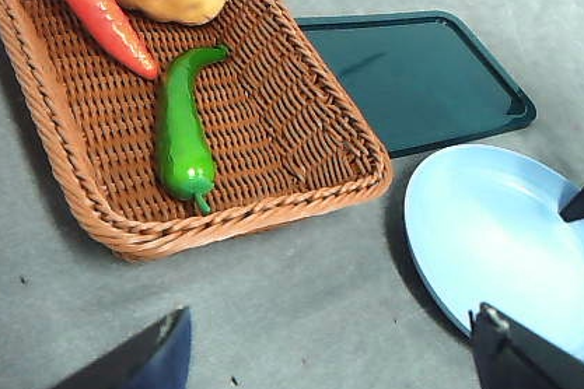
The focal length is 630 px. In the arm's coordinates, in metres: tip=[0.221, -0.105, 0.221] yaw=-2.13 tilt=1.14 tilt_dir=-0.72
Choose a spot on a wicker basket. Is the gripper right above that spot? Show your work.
Wicker basket: pixel (294, 177)
Where the gripper would land: below the image
Gap right in the image ≈ 0.037 m
Gap up in the image ≈ 0.238 m
Image right, in the arm's axes = (cos(yaw), sin(yaw)) = (cos(-2.13), sin(-2.13)) = (-0.531, -0.848)
Image up, in the arm's axes = (-sin(yaw), cos(yaw)) = (0.848, -0.531)
Move = gap right · image right + gap up · image up = 0.037 · (-0.531, -0.848) + 0.238 · (0.848, -0.531) = (0.182, -0.158) m
New position = tip + move = (0.221, -0.105) + (0.182, -0.158) = (0.403, -0.263) m
Length of the move = √(0.182² + (-0.158)²) = 0.241 m
Lined up (within 0.02 m)? 0.241 ≥ 0.02, so no
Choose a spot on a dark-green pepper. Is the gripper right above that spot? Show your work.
Dark-green pepper: pixel (179, 128)
Where the gripper would land: below the image
Gap right in the image ≈ -0.043 m
Gap up in the image ≈ 0.224 m
Image right, in the arm's axes = (cos(yaw), sin(yaw)) = (cos(-2.13), sin(-2.13)) = (-0.531, -0.848)
Image up, in the arm's axes = (-sin(yaw), cos(yaw)) = (0.848, -0.531)
Move = gap right · image right + gap up · image up = -0.043 · (-0.531, -0.848) + 0.224 · (0.848, -0.531) = (0.213, -0.082) m
New position = tip + move = (0.221, -0.105) + (0.213, -0.082) = (0.434, -0.187) m
Length of the move = √(0.213² + (-0.082)²) = 0.228 m
Lined up (within 0.02 m)? 0.228 ≥ 0.02, so no
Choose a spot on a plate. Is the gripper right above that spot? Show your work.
Plate: pixel (521, 253)
Where the gripper would land: below the image
Gap right in the image ≈ 0.224 m
Gap up in the image ≈ 0.232 m
Image right, in the arm's axes = (cos(yaw), sin(yaw)) = (cos(-2.13), sin(-2.13)) = (-0.531, -0.848)
Image up, in the arm's axes = (-sin(yaw), cos(yaw)) = (0.848, -0.531)
Move = gap right · image right + gap up · image up = 0.224 · (-0.531, -0.848) + 0.232 · (0.848, -0.531) = (0.078, -0.313) m
New position = tip + move = (0.221, -0.105) + (0.078, -0.313) = (0.299, -0.418) m
Length of the move = √(0.078² + (-0.313)²) = 0.323 m
Lined up (within 0.02 m)? 0.323 ≥ 0.02, so no
